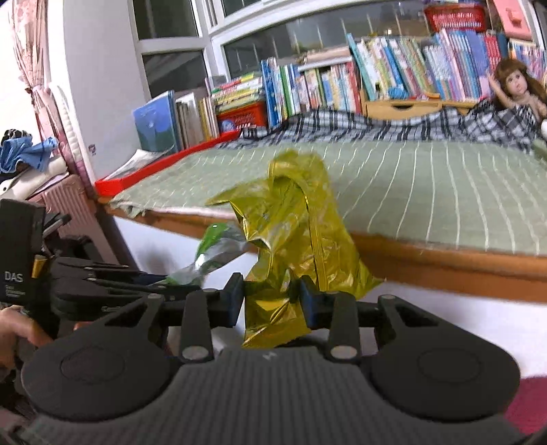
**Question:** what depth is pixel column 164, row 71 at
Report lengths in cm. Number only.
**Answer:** 94.5

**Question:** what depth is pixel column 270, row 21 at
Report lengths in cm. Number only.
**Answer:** 88.4

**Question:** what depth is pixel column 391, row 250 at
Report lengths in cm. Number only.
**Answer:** 22.1

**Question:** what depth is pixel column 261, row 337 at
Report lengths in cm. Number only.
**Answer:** 12.9

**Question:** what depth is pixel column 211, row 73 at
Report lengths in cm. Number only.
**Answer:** 113.4

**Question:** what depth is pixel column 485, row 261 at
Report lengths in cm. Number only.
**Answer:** 16.2

